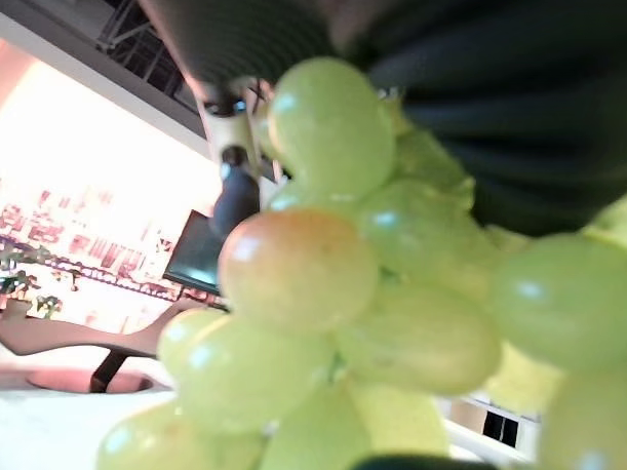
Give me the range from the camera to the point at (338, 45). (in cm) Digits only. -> 5.2
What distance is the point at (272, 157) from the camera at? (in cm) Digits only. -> 6.6
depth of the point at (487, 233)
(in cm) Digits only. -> 5.4
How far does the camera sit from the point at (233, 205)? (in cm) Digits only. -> 8.9
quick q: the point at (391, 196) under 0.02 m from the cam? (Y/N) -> N
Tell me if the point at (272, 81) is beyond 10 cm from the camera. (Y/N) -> N
